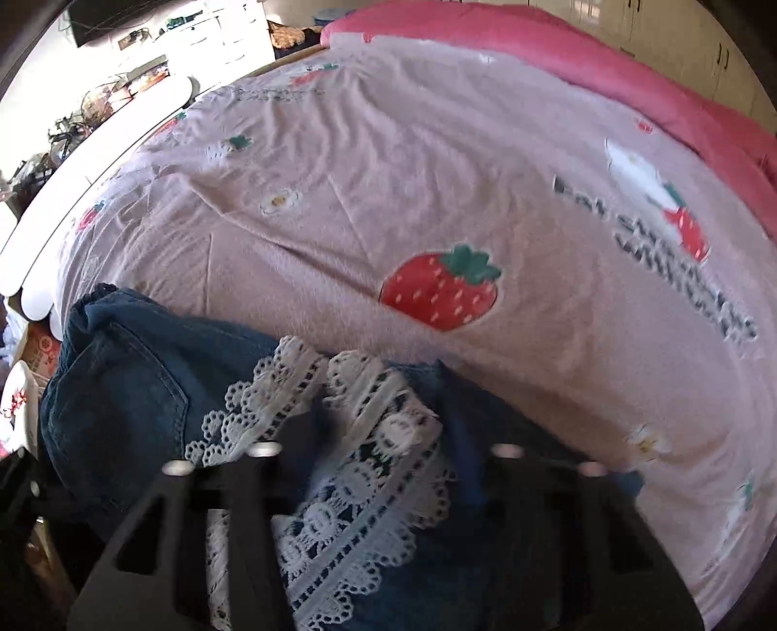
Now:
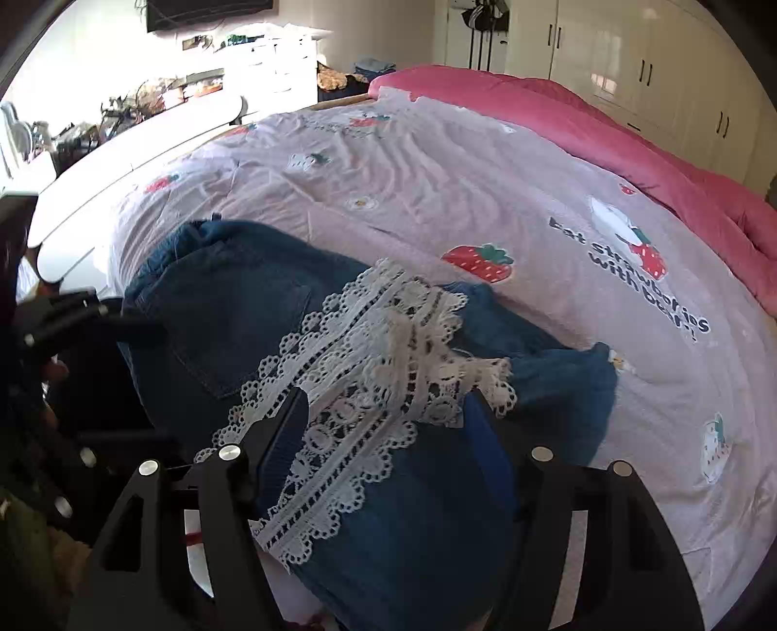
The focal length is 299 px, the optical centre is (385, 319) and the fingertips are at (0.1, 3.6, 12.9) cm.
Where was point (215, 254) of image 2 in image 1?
[97, 353]
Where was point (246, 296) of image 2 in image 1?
[132, 411]
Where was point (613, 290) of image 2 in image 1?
[648, 301]
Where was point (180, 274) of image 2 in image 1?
[71, 388]
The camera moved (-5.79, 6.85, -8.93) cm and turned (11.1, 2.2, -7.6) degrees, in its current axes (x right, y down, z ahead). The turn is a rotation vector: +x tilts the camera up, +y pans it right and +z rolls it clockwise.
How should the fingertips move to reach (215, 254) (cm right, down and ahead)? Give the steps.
Same point in image 1: (97, 353)
Lens distortion: too large to triangulate
Estimated depth ≈ 19.7 cm
Right of the camera ≈ -13.0 cm
Down from the camera ≈ -5.0 cm
From the fingertips = (right, down, depth) − fingertips = (-13.0, -5.0, 19.7) − (0.1, 3.6, 12.9) = (-13.1, -8.6, 6.8) cm
Between the fingers? no
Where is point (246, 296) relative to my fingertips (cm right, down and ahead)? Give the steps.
Same point in image 1: (132, 411)
Lens distortion: too large to triangulate
Estimated depth ≈ 19.0 cm
Right of the camera ≈ -9.6 cm
Down from the camera ≈ -1.6 cm
From the fingertips = (right, down, depth) − fingertips = (-9.6, -1.6, 19.0) − (0.1, 3.6, 12.9) = (-9.7, -5.2, 6.1) cm
Between the fingers? no
